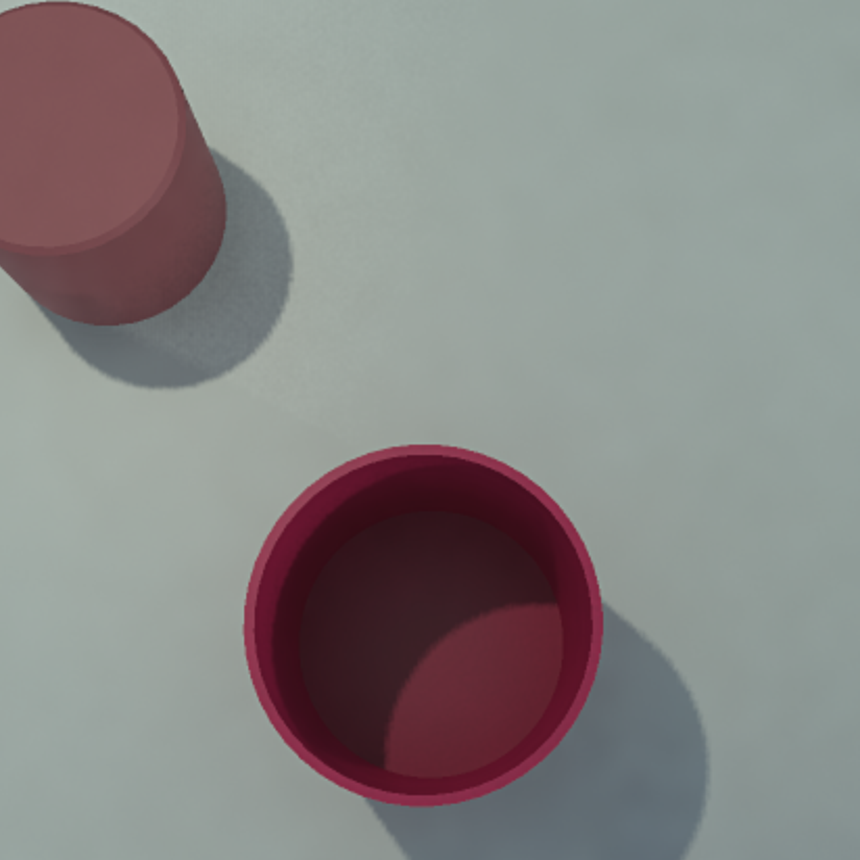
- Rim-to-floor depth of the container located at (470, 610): 6 centimeters
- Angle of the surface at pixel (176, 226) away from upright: 0 deg
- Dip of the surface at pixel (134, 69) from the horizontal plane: 0 deg
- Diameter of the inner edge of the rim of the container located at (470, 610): 5 centimeters
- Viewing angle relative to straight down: 10 deg
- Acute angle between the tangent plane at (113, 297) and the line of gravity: 0 deg
